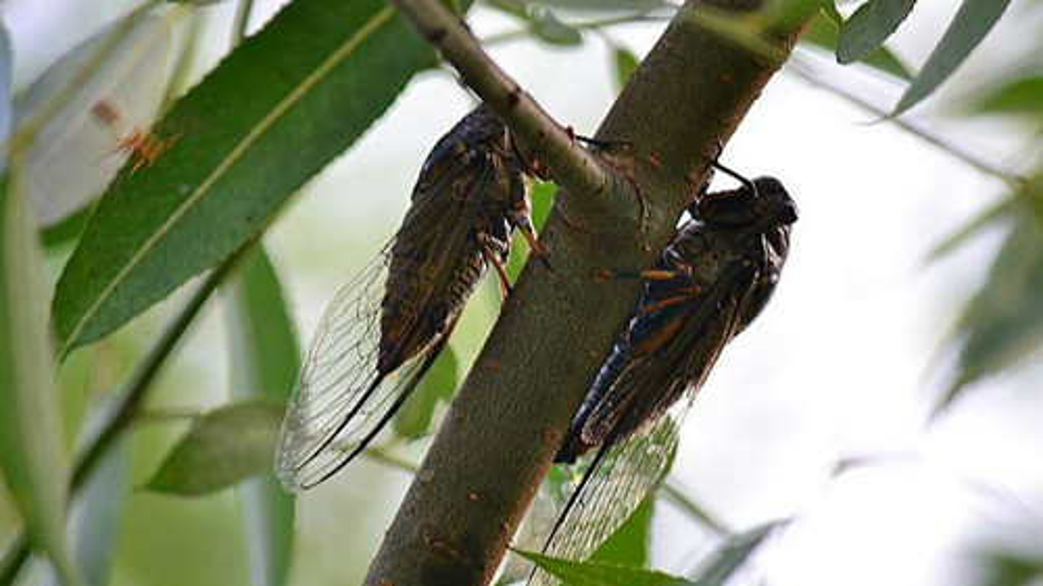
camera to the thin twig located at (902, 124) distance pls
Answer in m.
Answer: 0.455
